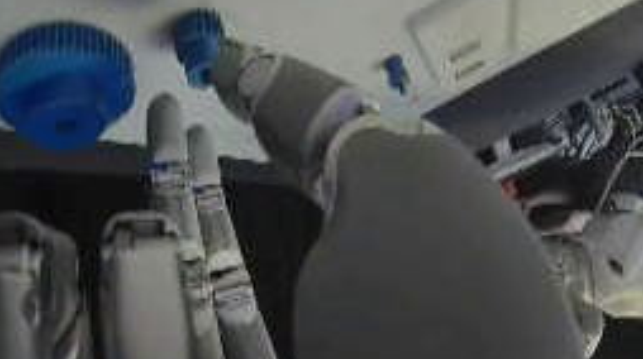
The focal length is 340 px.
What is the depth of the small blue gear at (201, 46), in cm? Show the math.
Actual size ≈ 1.9 cm
Edges: (178, 58), (223, 36)
Size in pixels = √((223 − 178)² + (58 − 36)²) = 50 px
Distance from the camera = focal length × actual size / size in pixels = 340 × 1.9 / 50 = 12.9 cm
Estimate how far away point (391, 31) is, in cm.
17.8
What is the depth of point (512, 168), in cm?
137.1
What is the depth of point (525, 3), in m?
0.171
